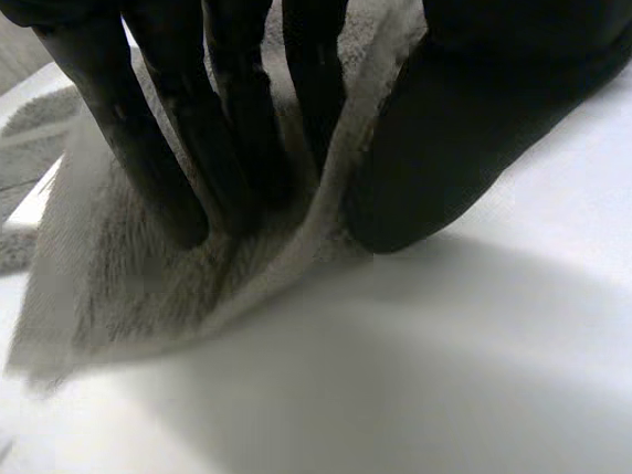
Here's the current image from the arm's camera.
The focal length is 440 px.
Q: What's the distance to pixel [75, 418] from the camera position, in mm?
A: about 122 mm
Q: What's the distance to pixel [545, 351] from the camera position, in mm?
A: about 121 mm
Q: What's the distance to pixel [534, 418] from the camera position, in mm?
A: about 110 mm
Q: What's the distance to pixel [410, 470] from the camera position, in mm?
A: about 104 mm
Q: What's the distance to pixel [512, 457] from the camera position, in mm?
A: about 104 mm
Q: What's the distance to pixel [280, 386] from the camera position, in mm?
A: about 123 mm
